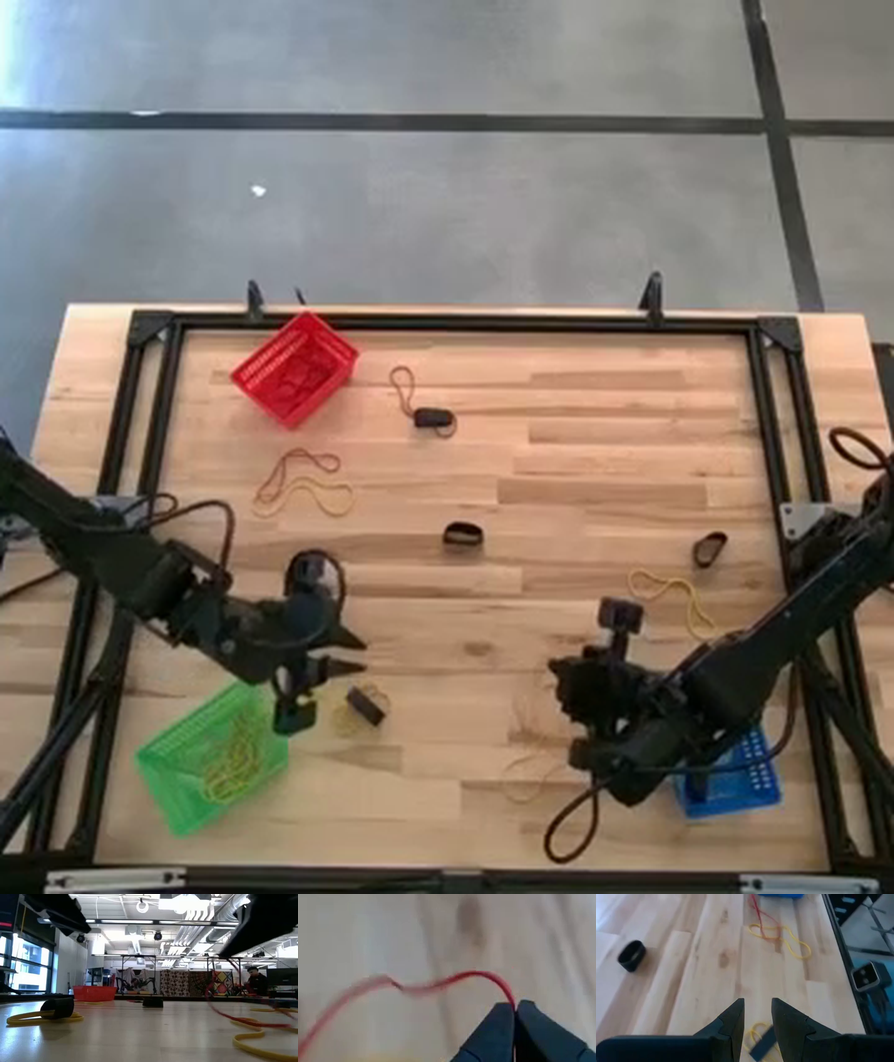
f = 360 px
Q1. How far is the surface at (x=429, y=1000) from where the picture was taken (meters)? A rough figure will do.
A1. 0.20

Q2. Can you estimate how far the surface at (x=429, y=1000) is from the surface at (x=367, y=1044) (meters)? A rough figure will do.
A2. 0.04

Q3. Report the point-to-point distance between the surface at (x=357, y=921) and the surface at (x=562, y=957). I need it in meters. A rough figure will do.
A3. 0.13

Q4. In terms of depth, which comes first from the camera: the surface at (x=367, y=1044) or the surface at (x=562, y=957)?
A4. surface at (x=367, y=1044)

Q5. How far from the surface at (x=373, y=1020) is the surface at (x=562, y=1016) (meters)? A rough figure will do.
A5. 0.11

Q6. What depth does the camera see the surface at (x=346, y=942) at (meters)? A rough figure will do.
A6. 0.20

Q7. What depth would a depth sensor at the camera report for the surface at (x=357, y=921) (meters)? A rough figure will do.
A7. 0.21

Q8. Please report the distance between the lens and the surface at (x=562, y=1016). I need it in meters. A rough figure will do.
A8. 0.21

